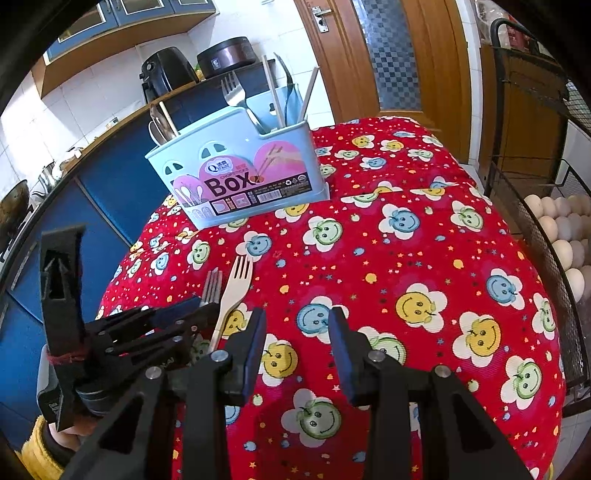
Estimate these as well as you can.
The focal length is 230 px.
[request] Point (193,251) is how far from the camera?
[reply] 25.5 cm
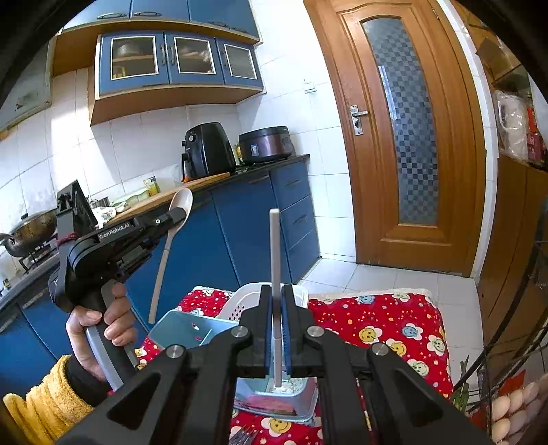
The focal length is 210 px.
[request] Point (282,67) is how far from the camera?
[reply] 106.0 cm
